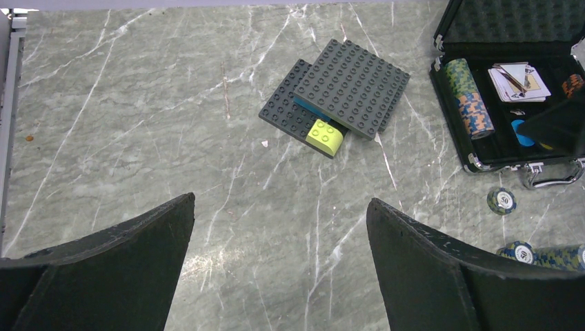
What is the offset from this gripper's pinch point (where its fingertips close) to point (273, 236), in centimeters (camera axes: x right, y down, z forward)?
(-1.8, 7.4, 24.4)

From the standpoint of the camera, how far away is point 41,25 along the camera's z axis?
45.0 cm

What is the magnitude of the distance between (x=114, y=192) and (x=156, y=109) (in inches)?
5.14

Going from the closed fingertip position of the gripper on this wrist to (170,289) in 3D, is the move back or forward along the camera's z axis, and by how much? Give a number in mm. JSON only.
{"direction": "back", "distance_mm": 27}

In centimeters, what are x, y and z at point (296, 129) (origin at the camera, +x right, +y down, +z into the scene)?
(0.8, -5.7, 44.4)

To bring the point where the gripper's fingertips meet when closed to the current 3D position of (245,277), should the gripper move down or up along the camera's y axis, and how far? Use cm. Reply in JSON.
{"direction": "down", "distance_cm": 12.0}

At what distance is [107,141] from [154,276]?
0.366 meters

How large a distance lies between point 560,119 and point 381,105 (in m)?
0.205

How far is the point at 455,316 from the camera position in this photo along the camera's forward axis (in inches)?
2.71

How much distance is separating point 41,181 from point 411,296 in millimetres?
453

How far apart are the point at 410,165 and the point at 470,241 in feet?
0.453

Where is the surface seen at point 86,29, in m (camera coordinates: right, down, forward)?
(-0.321, -0.216, 0.460)

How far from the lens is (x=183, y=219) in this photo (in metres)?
0.135

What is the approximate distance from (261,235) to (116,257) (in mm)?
315

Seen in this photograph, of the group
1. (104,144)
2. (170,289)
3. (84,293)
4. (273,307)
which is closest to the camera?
(84,293)

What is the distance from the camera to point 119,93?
16.96 inches

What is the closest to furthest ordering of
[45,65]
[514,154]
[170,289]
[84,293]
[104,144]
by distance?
[84,293] → [170,289] → [104,144] → [45,65] → [514,154]

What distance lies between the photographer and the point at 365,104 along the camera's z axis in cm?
42.9

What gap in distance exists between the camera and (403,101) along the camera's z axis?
50.4cm

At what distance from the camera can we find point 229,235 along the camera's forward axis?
385 millimetres

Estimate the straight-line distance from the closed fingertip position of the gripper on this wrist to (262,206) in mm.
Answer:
261

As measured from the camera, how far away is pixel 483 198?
462 mm

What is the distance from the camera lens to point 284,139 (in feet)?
1.460

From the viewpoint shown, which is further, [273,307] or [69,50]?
[69,50]

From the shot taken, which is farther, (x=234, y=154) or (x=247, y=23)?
(x=247, y=23)

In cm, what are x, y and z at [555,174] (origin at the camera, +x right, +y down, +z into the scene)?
(44.7, 1.1, 49.9)

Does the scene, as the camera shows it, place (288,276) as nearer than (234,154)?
Yes
